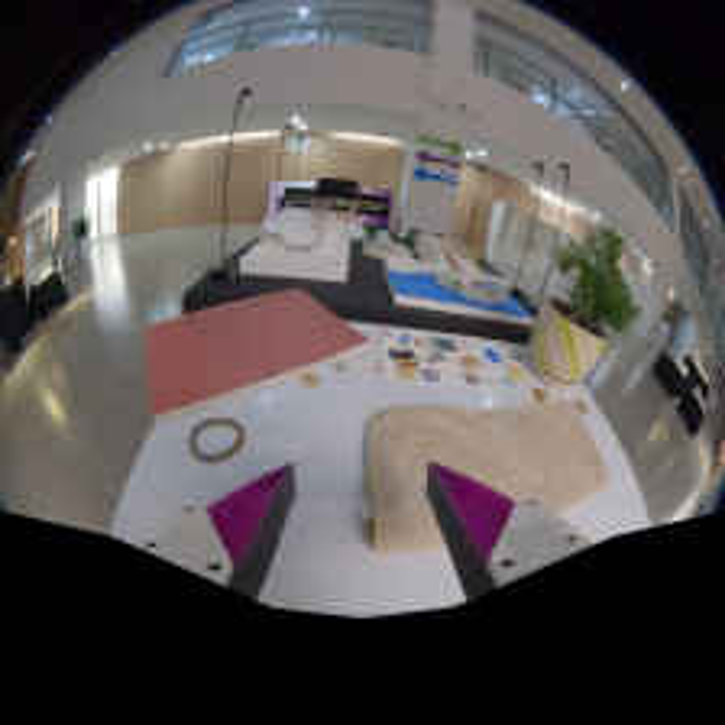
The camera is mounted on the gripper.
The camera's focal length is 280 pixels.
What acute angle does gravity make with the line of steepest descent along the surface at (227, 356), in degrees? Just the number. 89
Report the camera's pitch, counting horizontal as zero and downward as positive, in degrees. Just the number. 35
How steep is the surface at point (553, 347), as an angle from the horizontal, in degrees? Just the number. 83
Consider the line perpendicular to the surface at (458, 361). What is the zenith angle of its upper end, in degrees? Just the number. 4
